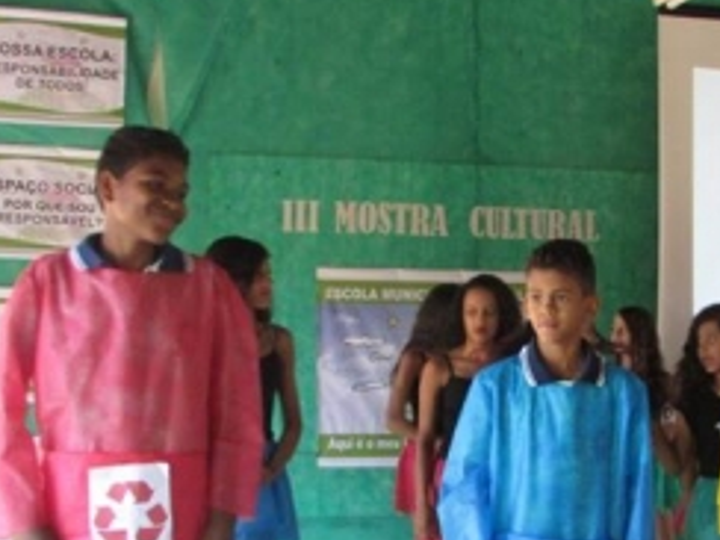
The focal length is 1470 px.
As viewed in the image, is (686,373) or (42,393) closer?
(42,393)

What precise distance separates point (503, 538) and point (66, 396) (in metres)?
0.85

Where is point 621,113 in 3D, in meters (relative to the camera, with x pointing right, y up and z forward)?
(1.13, 0.68, 6.36)

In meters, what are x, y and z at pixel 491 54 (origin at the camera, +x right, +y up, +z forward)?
(0.56, 0.90, 6.26)

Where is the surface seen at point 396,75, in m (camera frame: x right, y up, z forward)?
(0.16, 0.80, 6.19)

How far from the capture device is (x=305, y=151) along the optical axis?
6092mm

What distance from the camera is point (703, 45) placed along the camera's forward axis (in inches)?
241

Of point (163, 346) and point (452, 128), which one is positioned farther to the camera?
point (452, 128)

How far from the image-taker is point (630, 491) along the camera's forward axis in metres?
2.83

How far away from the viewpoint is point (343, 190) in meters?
6.10

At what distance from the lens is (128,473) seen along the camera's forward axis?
270 centimetres

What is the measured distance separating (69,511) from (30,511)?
0.21 feet

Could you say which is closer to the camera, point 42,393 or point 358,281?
point 42,393

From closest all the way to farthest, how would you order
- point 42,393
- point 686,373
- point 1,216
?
1. point 42,393
2. point 686,373
3. point 1,216

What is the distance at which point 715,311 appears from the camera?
14.9ft

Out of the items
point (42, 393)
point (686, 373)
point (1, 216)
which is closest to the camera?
point (42, 393)

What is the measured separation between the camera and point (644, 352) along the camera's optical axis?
5012mm

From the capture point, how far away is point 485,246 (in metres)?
6.17

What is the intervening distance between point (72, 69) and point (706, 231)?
2.61 metres

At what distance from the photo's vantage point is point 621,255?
6.29 m

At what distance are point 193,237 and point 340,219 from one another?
0.59 metres

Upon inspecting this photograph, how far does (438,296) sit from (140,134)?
1739 millimetres

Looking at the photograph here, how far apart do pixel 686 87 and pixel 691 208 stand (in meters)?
0.50
